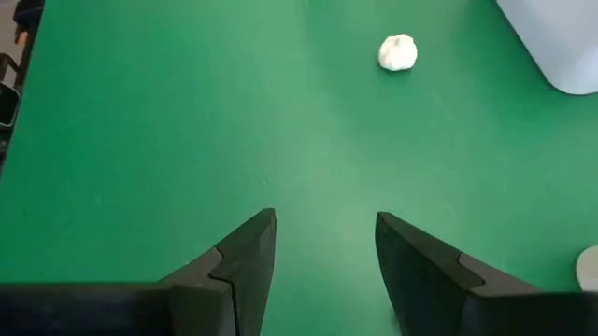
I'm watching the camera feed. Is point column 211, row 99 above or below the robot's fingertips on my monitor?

Point column 211, row 99 appears above the robot's fingertips in the camera image.

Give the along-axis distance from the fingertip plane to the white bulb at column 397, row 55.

About 8 in, forward only.

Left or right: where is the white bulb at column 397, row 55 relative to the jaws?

I'm going with right.

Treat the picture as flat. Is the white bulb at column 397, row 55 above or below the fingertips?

The white bulb at column 397, row 55 appears above the fingertips in the picture.

